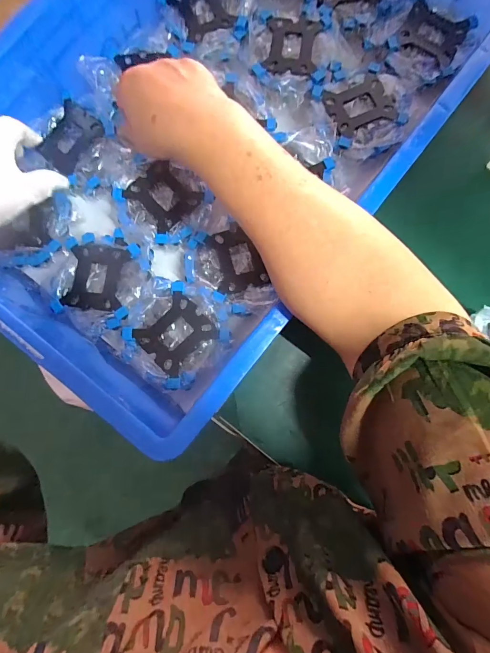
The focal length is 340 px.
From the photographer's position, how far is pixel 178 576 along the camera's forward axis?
24.7 cm

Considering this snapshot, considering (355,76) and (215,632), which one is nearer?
(215,632)

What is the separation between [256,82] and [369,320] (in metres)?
0.346

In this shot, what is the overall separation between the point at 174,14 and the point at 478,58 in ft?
1.165

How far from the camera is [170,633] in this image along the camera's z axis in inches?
8.18

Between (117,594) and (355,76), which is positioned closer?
(117,594)

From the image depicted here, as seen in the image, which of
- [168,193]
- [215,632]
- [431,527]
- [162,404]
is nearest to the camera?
[431,527]

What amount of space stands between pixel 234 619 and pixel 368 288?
23.7 cm

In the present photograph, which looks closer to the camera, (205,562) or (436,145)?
(205,562)

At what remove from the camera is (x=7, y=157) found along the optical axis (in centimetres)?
32.7

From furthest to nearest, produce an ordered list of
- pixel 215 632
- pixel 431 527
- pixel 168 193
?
pixel 168 193 → pixel 215 632 → pixel 431 527

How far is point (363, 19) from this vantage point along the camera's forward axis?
415 mm

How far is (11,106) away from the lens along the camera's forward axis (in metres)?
0.374

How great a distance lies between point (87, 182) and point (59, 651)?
1.349 ft

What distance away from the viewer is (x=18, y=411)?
1.073 m

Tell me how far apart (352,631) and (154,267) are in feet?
1.198

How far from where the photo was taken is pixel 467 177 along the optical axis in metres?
0.405

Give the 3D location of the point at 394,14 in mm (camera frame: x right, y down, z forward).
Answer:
(184, -384, 412)

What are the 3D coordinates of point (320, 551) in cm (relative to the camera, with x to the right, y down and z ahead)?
(4.9, 14.6, 21.7)

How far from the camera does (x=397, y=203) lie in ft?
1.460

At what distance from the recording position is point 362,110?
0.397m

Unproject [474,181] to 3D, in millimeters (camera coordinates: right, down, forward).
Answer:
(278, -175, 405)

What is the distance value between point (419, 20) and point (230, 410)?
1.697 feet
